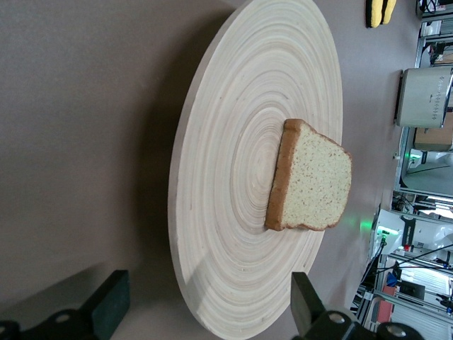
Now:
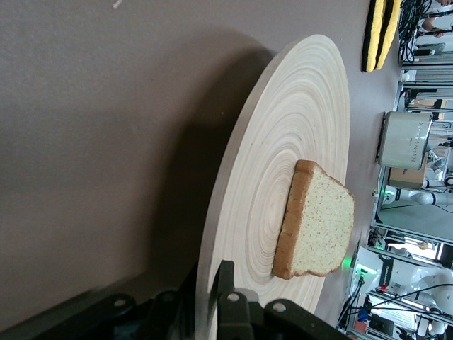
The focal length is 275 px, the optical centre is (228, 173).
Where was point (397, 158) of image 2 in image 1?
[417, 117]
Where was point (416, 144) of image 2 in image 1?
[437, 101]
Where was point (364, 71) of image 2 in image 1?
[370, 26]
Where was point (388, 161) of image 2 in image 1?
[408, 121]
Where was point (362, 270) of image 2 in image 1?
[383, 231]
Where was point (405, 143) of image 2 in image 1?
[425, 100]
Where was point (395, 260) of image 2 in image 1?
[417, 220]
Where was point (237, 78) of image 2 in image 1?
hidden
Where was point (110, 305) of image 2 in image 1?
on the gripper
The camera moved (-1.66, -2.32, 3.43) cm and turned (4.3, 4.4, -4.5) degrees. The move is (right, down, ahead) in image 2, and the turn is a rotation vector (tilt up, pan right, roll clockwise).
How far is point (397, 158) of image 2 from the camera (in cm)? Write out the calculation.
In image 1: (417, 117)
Lens distortion: small
Without the rotation = (417, 117) rotated by (-4.3, -4.4, 4.5) degrees = (388, 154)
Disparity in x = 388 - 397 = -9 px, too small to triangulate
Depth by eye ≈ 119.5 cm
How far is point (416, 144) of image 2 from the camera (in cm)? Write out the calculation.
In image 1: (437, 101)
Lens distortion: small
Without the rotation = (437, 101) rotated by (-4.3, -4.4, 4.5) degrees = (407, 140)
Disparity in x = 407 - 416 = -9 px, too small to triangulate
Depth by eye ≈ 113.6 cm
